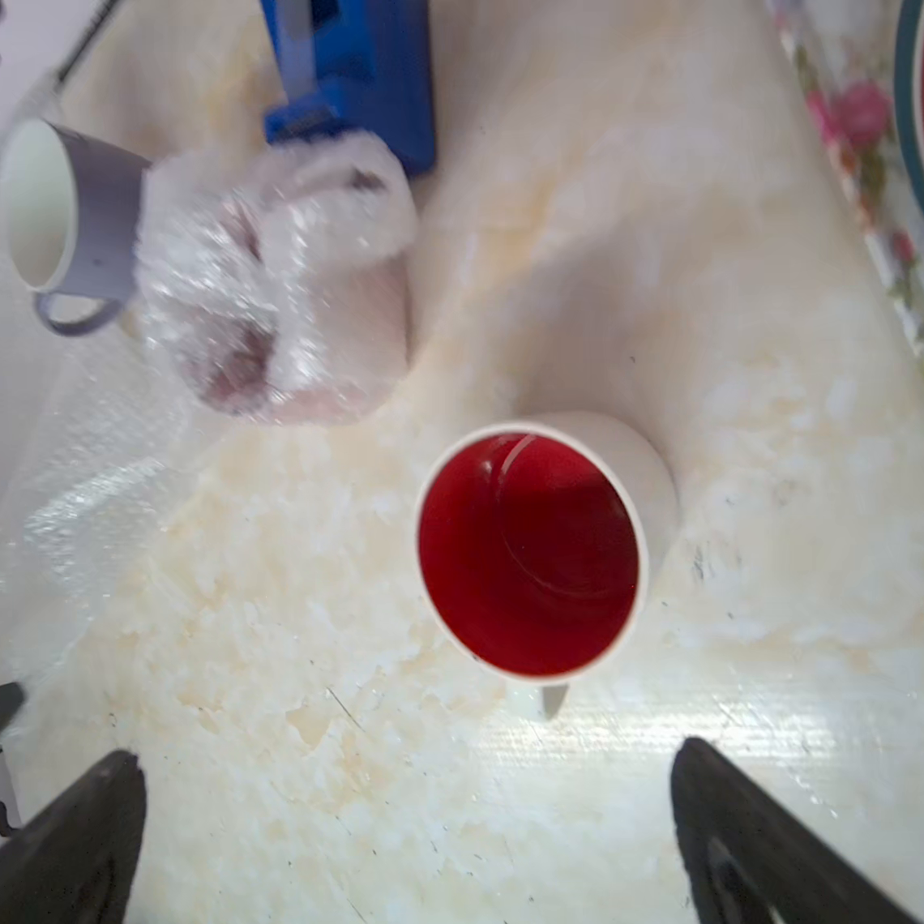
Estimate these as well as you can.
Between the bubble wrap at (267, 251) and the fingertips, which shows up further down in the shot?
the fingertips
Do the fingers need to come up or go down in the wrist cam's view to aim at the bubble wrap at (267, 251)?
up
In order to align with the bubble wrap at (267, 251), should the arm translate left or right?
left
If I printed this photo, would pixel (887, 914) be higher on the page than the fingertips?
no
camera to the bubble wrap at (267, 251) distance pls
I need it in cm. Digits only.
20.7
